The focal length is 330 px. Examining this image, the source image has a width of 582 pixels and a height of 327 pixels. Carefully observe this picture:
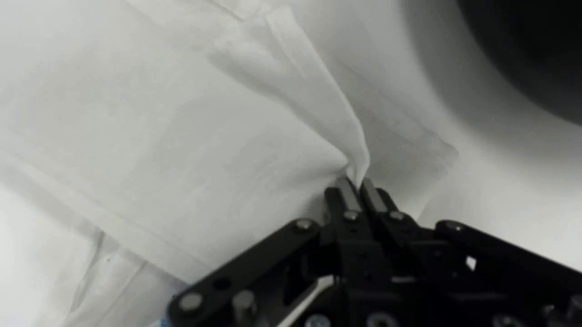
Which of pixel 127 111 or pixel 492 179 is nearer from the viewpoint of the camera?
pixel 127 111

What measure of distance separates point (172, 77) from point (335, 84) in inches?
3.20

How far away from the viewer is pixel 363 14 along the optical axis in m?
0.172

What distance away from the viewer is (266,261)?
101mm

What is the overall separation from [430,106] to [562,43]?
7.7 cm

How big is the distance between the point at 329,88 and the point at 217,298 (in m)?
0.115

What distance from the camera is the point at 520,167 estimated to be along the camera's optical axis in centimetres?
20.2

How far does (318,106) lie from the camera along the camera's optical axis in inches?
6.70

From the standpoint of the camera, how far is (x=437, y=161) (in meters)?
0.190

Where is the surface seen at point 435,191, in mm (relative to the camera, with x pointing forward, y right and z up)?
(196, 86, -16)

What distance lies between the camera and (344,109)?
0.555 ft

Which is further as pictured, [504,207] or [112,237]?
[504,207]

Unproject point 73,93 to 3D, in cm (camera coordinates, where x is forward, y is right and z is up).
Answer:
(16.2, -10.5, 3.4)

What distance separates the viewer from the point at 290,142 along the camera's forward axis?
17.4 centimetres

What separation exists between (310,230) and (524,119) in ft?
0.523

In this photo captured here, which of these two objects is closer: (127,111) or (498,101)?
(127,111)

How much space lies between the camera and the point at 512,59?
0.605 ft

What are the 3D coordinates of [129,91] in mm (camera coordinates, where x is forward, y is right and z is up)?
(165, -79, 36)

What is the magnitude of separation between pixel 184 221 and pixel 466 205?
0.540 ft

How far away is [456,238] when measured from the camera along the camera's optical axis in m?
0.114

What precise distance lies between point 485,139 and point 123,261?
0.216 m
